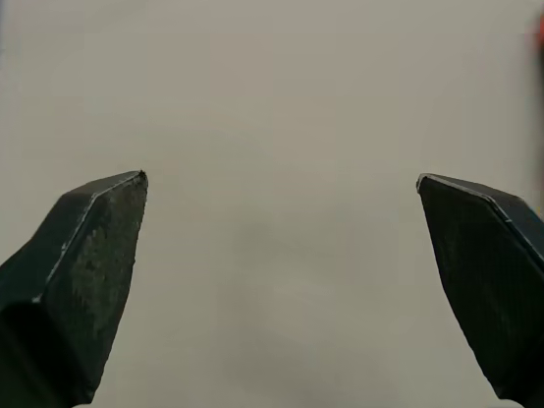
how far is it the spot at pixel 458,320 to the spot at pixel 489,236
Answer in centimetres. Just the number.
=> 2.0
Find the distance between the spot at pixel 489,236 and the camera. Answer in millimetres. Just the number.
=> 69
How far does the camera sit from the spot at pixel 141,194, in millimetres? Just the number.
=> 97
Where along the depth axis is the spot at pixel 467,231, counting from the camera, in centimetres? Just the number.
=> 7.6
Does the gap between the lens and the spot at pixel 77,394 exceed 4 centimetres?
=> yes
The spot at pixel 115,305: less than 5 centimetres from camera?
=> no
